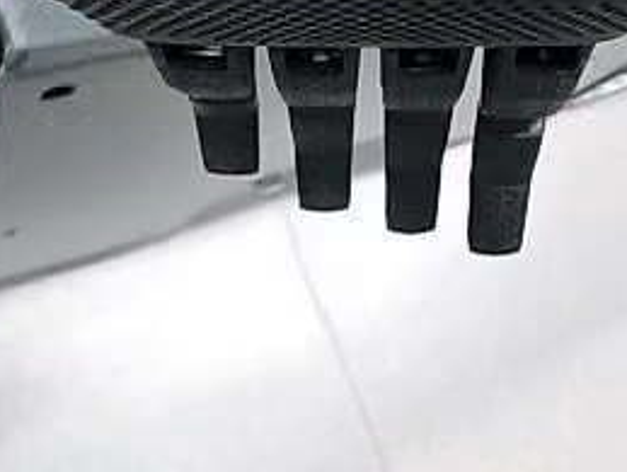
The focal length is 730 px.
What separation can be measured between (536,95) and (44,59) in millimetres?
136

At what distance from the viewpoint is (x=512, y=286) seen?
2.525 feet

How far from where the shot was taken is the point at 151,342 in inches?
23.75

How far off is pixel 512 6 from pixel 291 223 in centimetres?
59.9

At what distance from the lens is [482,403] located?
714mm

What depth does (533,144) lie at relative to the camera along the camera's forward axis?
156 millimetres

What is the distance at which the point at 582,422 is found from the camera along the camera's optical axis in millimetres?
762

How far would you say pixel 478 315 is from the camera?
74.1 cm

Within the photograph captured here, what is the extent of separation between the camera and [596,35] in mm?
89

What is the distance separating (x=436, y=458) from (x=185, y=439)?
0.788 ft

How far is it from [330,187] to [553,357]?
0.666 m

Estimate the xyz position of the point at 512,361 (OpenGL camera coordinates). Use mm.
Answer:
(207, -130, -743)

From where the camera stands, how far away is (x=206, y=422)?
1.978ft

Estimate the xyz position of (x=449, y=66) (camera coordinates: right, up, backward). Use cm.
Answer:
(2.4, 2.9, -12.7)

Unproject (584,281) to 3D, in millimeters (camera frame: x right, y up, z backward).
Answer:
(311, -52, -817)

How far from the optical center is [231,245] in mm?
650

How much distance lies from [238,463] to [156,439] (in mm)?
71
